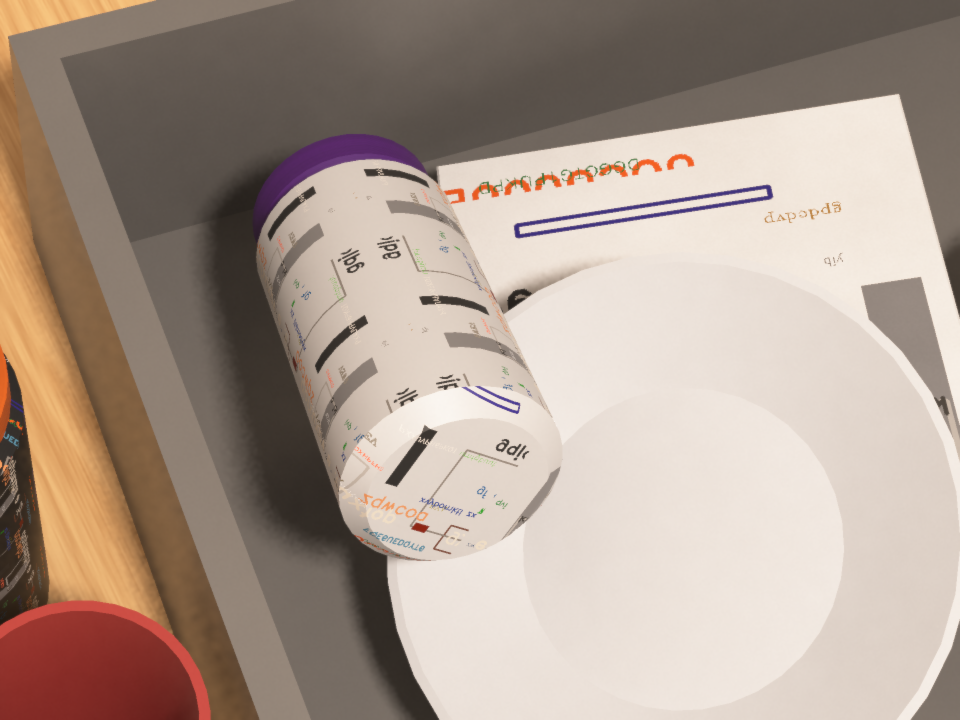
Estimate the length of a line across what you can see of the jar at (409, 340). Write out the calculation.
Real size ≈ 6.1 cm
Edge pixels: (300, 392), (495, 300)
Apparent size = √((495 − 300)² + (392 − 300)²) = 216 px
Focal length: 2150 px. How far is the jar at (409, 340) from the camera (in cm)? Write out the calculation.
Distance = focal length × real size ÷ apparent size = 2150 × 6.1 ÷ 216 = 60.7 cm
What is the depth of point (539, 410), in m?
0.577
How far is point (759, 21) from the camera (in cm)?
80.3
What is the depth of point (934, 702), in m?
0.717
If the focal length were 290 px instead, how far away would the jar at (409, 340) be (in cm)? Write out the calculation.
Distance = focal length × real size ÷ apparent size = 290 × 6.1 ÷ 216 = 8.2 cm
